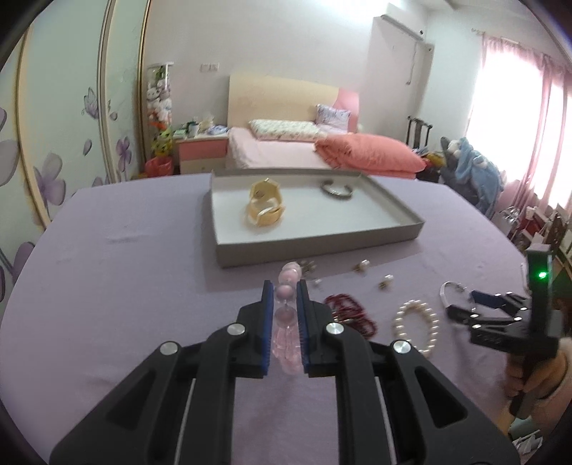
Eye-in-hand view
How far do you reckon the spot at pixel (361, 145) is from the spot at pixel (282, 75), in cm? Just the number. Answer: 129.5
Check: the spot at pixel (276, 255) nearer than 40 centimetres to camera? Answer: yes
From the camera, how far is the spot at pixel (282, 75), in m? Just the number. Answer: 1.820
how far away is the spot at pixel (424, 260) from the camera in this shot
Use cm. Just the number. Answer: 29.5
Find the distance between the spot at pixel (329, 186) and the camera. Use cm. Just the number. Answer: 44.1
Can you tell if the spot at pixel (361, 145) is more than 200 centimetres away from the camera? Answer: no
